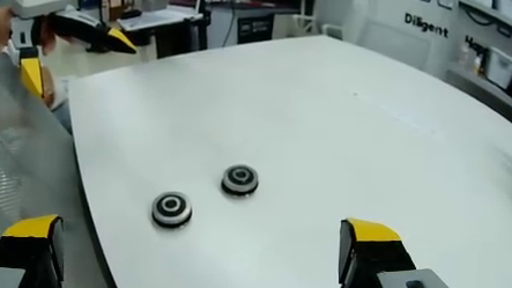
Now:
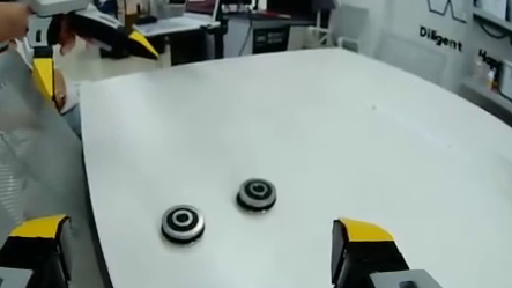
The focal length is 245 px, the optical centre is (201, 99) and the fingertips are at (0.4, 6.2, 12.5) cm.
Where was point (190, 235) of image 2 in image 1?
[178, 220]
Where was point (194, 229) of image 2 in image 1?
[182, 214]
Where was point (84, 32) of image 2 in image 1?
[65, 32]
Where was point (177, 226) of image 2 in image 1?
[166, 211]
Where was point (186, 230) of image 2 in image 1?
[175, 215]
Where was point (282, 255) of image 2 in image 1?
[266, 236]
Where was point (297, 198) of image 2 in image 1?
[280, 183]
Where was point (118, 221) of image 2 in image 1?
[112, 209]
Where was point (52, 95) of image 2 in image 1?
[41, 93]
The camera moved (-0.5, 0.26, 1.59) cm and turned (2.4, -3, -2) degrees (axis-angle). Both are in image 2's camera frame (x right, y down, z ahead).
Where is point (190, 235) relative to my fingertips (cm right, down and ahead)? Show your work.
In image 1: (178, 220)
Lens distortion: too large to triangulate
Depth by eye ~ 20.1 cm
Right of the camera ~ -1.1 cm
Down from the camera ~ 12.5 cm
Offset = (right, down, depth) - fingertips = (-1.1, 12.5, 20.1) - (0.4, 6.2, 12.5) = (-1.5, 6.3, 7.6) cm
Would the fingertips close on that exact spot? no
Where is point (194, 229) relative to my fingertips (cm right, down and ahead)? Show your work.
In image 1: (182, 214)
Lens distortion: too large to triangulate
Depth by eye ~ 20.5 cm
Right of the camera ~ -0.7 cm
Down from the camera ~ 12.1 cm
Offset = (right, down, depth) - fingertips = (-0.7, 12.1, 20.5) - (0.4, 6.2, 12.5) = (-1.1, 5.9, 8.0) cm
Would the fingertips close on that exact spot? no
